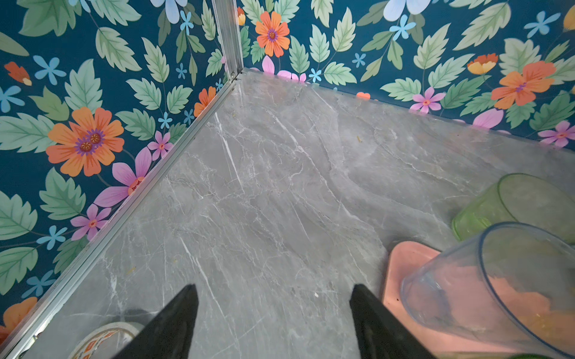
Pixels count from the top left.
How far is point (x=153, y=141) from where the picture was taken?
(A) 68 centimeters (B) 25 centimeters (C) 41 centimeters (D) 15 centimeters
(C) 41 centimeters
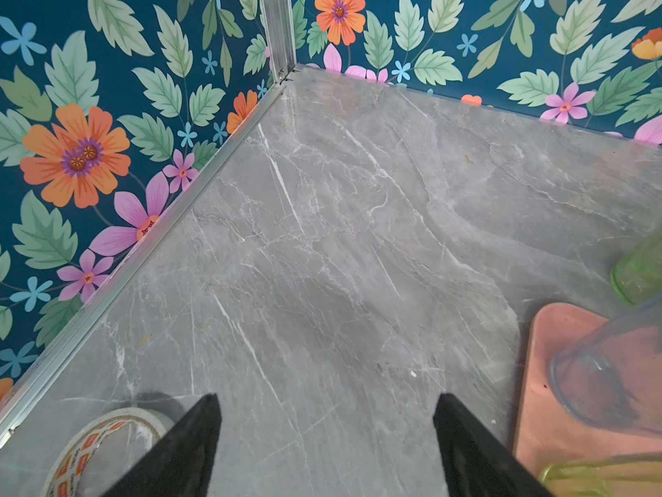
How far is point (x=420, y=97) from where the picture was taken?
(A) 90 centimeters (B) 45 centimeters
(B) 45 centimeters
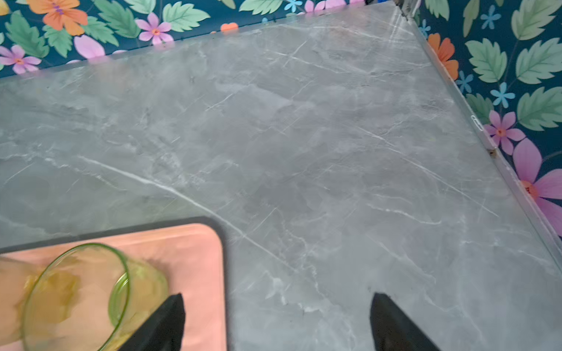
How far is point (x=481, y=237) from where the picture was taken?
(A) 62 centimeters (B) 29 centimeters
(B) 29 centimeters
